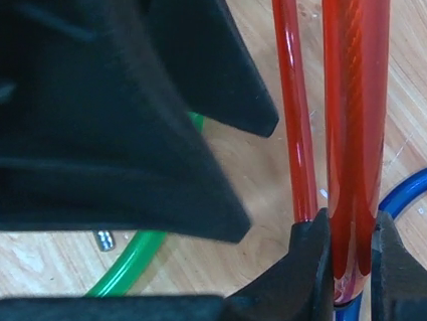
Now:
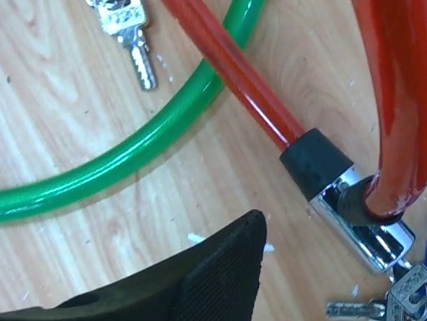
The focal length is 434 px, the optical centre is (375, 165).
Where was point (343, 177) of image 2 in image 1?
hidden
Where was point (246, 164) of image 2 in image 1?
hidden
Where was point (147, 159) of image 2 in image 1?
hidden
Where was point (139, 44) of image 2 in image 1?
hidden
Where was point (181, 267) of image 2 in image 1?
on the gripper
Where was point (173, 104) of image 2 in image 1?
[129, 259]
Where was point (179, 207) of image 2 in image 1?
out of view
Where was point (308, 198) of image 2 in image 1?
out of view
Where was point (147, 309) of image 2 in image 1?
on the gripper
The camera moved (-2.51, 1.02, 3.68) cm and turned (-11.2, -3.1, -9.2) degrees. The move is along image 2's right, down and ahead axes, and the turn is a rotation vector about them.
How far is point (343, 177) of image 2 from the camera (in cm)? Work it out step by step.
In image 1: hidden, so can't triangulate
Depth by eye ≈ 16.1 cm
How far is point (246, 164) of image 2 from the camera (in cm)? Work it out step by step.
In image 1: hidden, so can't triangulate
Depth by eye ≈ 18.0 cm
